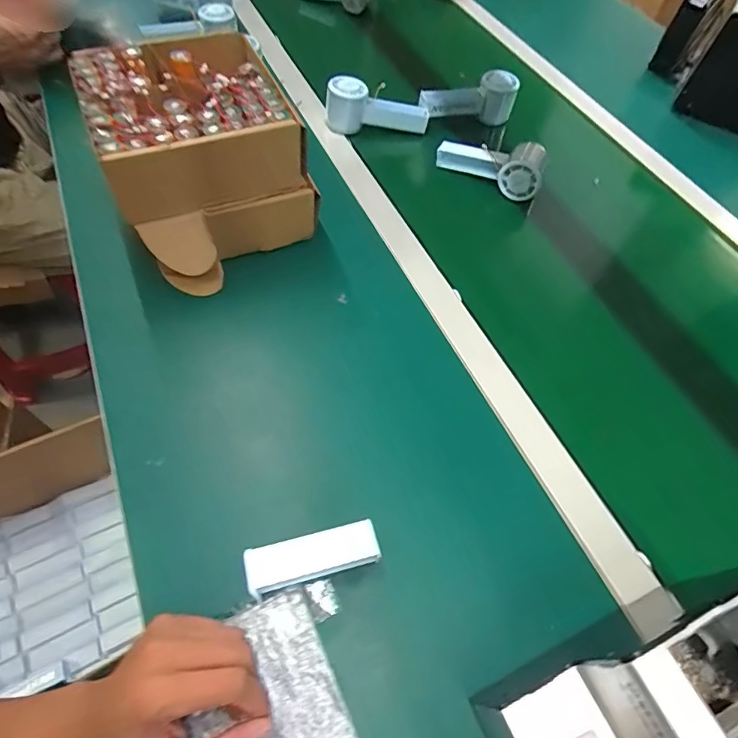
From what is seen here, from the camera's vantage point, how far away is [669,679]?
0.240m

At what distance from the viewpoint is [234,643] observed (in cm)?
31.7

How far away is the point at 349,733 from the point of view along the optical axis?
0.333 m

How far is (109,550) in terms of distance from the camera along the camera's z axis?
2.750ft

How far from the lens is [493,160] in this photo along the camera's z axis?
2.191 ft

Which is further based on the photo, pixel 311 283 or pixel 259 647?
pixel 311 283

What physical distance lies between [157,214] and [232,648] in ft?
1.291

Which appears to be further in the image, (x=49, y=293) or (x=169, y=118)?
(x=49, y=293)

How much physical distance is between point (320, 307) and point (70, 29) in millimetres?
894

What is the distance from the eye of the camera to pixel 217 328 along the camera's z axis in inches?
21.23

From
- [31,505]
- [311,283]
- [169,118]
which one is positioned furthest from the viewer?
[31,505]

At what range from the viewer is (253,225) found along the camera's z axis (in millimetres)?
541

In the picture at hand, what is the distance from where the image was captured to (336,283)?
0.554 meters

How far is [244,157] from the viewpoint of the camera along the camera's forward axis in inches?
18.47

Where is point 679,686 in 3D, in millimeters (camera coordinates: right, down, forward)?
(154, 158, 238)

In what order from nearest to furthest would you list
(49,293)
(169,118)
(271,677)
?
1. (271,677)
2. (169,118)
3. (49,293)

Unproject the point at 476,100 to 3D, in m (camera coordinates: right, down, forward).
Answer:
(0.161, -0.402, 0.717)

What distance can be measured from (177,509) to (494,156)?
1.955 feet

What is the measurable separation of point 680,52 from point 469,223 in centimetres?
49.5

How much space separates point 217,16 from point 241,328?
581mm

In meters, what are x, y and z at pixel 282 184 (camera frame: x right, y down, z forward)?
(-0.092, -0.196, 0.508)

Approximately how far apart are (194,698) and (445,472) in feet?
0.968

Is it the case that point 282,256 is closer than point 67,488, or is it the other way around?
point 282,256
